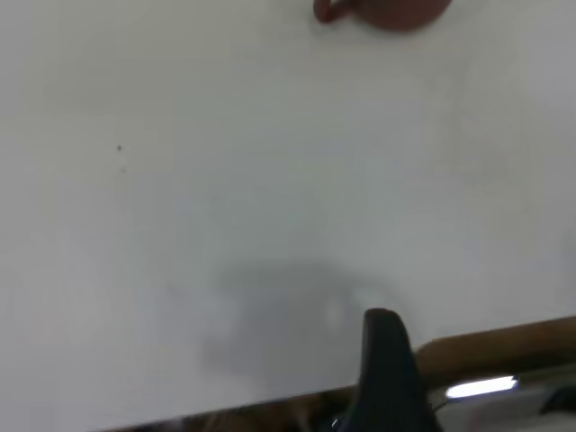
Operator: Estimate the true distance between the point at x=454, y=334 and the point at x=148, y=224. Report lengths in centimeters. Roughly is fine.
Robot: 28 cm
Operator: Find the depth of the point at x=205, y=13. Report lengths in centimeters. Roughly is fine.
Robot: 51 cm
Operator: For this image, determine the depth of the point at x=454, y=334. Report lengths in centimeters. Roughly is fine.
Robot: 47 cm
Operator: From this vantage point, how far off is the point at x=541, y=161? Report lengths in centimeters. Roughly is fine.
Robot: 48 cm
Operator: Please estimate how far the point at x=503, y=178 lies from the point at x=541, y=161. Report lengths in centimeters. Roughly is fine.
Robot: 3 cm
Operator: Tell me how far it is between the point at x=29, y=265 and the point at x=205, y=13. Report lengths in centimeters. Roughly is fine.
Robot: 28 cm
